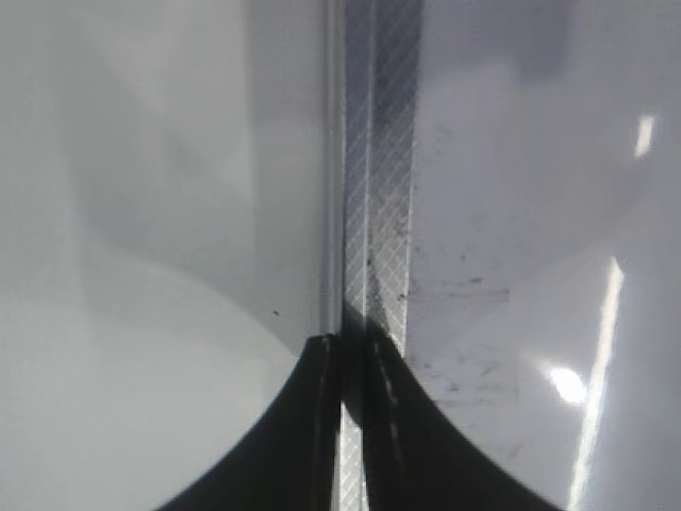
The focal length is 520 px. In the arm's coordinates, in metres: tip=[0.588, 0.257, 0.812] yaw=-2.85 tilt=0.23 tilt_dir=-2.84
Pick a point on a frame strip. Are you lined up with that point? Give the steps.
Frame strip: pixel (378, 170)
Where the gripper would land: (343, 369)
Gap right in the image ≈ 0.007 m
Gap up in the image ≈ 0.049 m
Image right, in the arm's axes = (cos(yaw), sin(yaw)) = (cos(-2.85), sin(-2.85)) = (-0.958, -0.287)
Image up, in the arm's axes = (-sin(yaw), cos(yaw)) = (0.287, -0.958)
Move = gap right × image right + gap up × image up = 0.007 × (-0.958, -0.287) + 0.049 × (0.287, -0.958) = (0.007, -0.049) m
New position = tip + move = (0.588, 0.257) + (0.007, -0.049) = (0.595, 0.208) m
Distance to move = √(0.007² + (-0.049)²) = 0.049 m
Lined up (within 0.02 m)? 0.049 ≥ 0.02, so no
